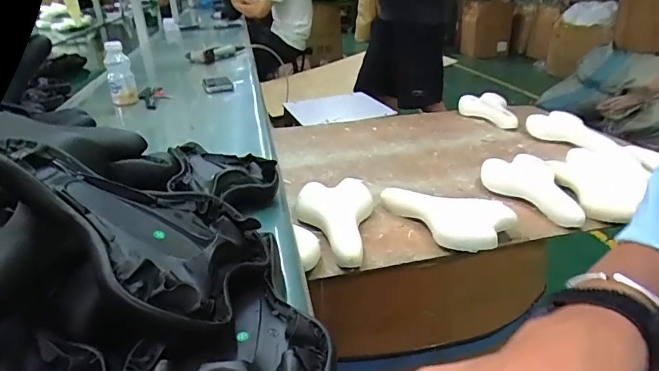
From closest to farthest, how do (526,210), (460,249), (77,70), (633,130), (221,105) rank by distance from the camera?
(460,249) < (526,210) < (221,105) < (77,70) < (633,130)

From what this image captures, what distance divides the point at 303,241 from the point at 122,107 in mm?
767

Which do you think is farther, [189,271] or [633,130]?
[633,130]

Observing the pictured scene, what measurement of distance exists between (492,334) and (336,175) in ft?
1.694

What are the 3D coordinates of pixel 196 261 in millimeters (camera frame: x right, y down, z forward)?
(-109, 63, 371)

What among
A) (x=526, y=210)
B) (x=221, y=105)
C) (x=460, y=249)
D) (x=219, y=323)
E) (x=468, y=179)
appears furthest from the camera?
(x=221, y=105)

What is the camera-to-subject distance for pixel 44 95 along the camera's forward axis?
1200 mm

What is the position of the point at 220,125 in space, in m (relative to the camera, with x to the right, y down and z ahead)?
(-0.327, -0.180, 1.355)

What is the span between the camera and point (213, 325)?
1.141 ft

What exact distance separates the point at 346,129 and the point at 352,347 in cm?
76.5

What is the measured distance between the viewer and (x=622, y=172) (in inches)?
40.82

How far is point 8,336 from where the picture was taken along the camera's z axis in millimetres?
384

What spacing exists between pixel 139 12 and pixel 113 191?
2156 millimetres

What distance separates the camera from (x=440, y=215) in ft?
2.857

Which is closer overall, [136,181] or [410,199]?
[136,181]

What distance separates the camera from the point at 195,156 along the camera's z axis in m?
0.755

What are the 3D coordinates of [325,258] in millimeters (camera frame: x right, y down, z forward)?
(-6, 129, 801)

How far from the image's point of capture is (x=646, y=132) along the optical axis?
2.416 meters

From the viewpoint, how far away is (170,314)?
332 mm

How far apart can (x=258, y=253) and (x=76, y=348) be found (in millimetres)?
165

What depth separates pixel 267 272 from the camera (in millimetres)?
438

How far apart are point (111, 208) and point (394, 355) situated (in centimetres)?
74.1

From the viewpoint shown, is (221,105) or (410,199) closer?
(410,199)
